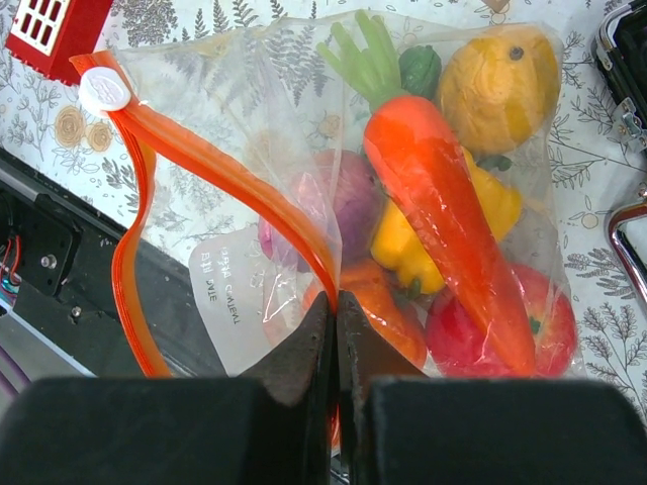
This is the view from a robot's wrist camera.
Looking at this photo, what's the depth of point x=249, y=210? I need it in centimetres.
35.0 centimetres
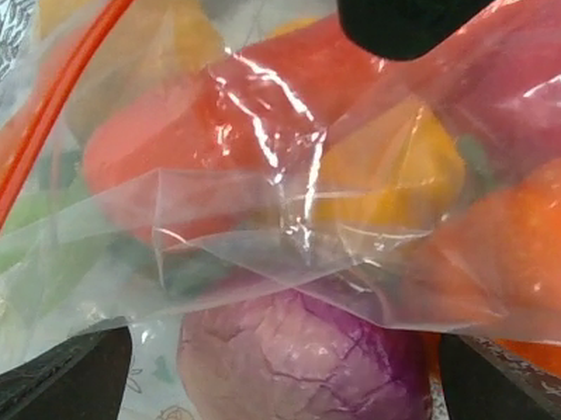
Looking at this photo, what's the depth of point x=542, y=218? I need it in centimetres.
14.1 centimetres
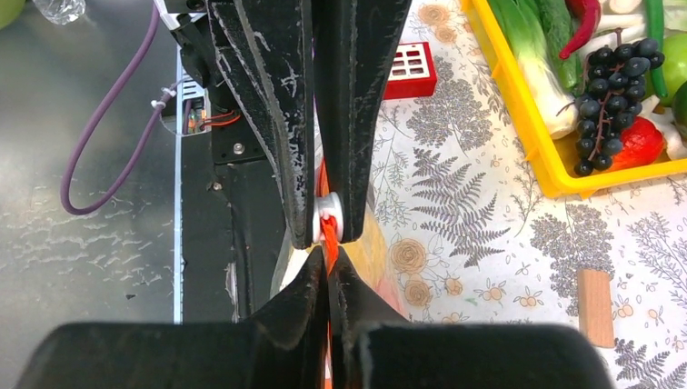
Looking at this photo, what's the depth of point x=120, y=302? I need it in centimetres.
41.7 centimetres
